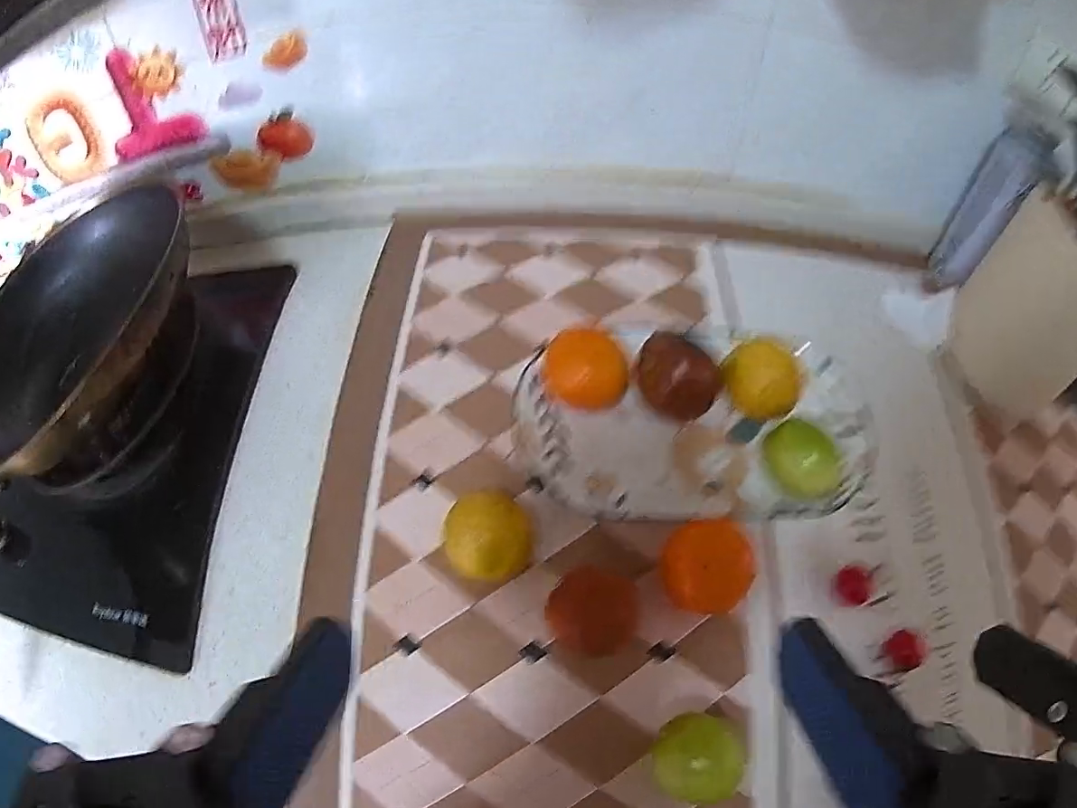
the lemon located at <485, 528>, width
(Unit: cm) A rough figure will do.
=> About 5 centimeters
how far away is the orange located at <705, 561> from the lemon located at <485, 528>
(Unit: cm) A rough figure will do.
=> About 13 centimeters
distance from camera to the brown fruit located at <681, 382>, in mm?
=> About 369 millimeters
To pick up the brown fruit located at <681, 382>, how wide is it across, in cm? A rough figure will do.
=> About 6 centimeters
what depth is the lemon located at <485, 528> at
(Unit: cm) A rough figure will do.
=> About 33 centimeters
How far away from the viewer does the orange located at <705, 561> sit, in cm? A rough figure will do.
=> About 32 centimeters
